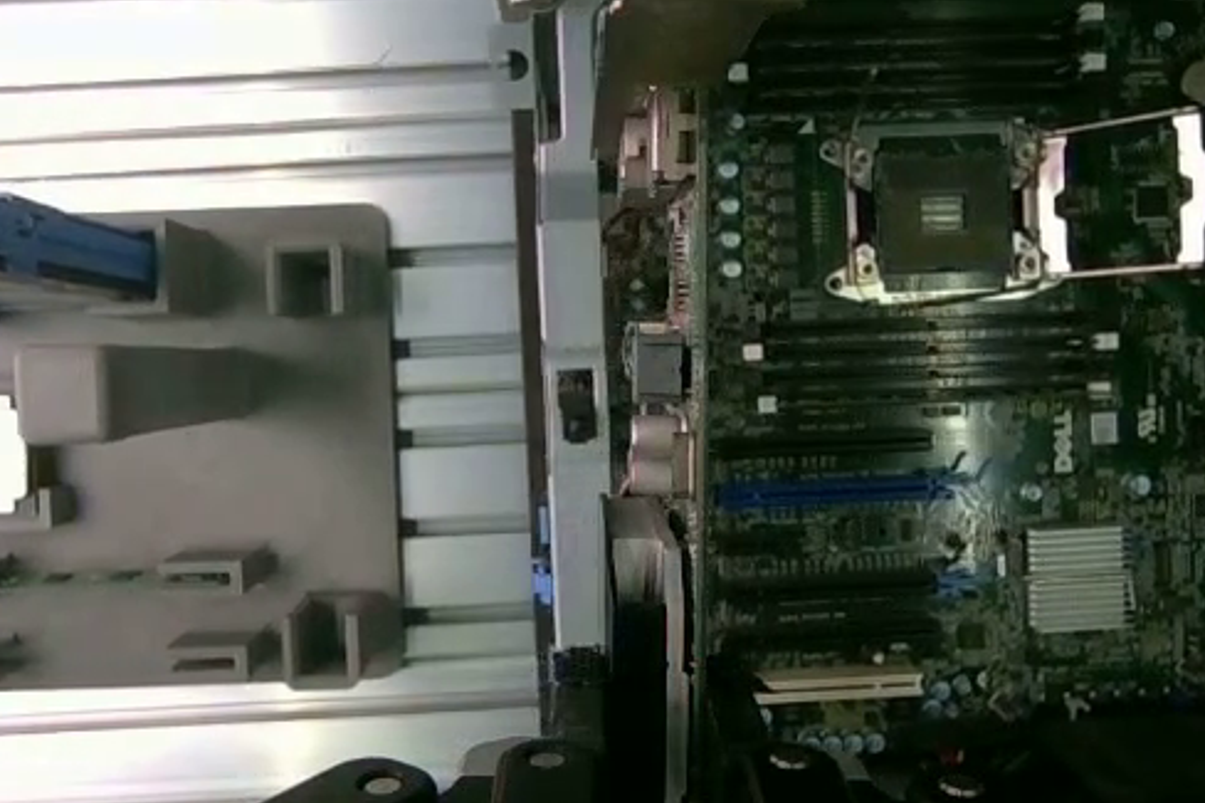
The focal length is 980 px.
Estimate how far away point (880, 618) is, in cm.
41.6
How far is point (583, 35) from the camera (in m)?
0.275
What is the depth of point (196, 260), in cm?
41.0
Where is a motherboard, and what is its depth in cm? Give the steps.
Location: (969, 418)
Edges: (938, 22), (957, 721)
Size in the image = √((957 − 938)² + (721 − 22)²) = 699 px
True size ≈ 29.6 cm
Distance = focal length × true size / size in the image = 980 × 29.6 / 699 = 41.5 cm
